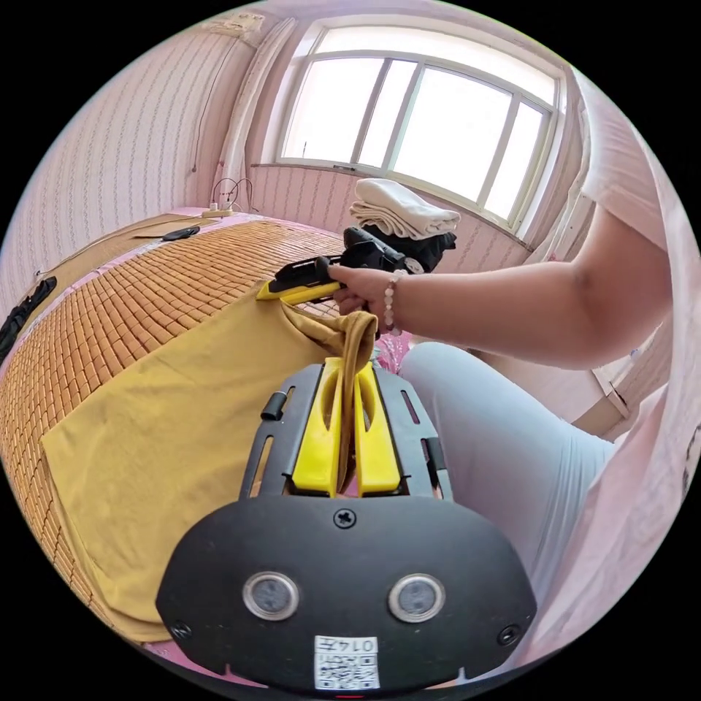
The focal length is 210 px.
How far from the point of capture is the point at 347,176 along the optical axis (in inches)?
44.54

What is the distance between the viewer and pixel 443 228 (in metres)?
0.515

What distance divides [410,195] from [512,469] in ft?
2.586

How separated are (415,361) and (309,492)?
0.990ft

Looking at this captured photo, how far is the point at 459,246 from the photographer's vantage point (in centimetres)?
114.1

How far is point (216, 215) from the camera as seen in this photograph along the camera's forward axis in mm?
891

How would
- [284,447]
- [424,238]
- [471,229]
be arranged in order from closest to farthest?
1. [284,447]
2. [424,238]
3. [471,229]

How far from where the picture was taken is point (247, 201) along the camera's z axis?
1436 millimetres

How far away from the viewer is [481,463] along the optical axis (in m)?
0.186

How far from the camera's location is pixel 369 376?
0.354 ft

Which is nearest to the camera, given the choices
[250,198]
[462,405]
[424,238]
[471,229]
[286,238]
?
[462,405]

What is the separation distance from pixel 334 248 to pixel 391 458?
2.629ft

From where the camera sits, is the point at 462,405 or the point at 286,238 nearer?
the point at 462,405

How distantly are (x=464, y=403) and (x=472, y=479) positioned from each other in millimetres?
94

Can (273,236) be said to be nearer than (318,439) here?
No

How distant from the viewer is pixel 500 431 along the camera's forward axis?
0.185 meters

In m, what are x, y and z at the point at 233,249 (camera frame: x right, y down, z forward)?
(-0.387, -0.350, 0.541)

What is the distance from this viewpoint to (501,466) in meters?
0.165

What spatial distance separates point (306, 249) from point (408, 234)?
357 mm

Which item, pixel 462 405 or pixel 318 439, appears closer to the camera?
pixel 318 439

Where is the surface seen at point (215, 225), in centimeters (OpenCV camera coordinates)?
(-66.9, -64.1, 74.1)

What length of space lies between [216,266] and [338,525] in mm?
612

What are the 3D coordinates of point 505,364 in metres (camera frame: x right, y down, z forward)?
(0.959, 0.035, 1.094)
